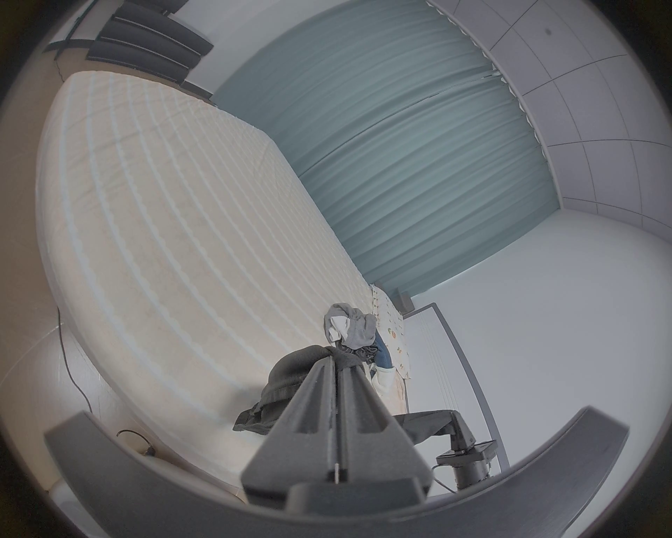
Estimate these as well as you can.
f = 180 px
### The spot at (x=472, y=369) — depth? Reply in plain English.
Roughly 32.7 in from the viewpoint.

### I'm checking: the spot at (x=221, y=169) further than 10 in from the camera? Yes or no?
Yes.

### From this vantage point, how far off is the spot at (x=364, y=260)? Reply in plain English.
I'd say 73.3 in.

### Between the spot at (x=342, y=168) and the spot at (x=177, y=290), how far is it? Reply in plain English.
I'd say 65.7 in.

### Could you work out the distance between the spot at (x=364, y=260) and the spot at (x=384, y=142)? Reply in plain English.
Estimated: 45.7 in.

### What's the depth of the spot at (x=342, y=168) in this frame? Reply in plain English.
Looks like 61.9 in.

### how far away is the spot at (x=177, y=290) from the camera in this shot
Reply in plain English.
Roughly 10.5 in.

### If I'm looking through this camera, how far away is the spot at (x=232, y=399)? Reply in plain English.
I'd say 10.2 in.

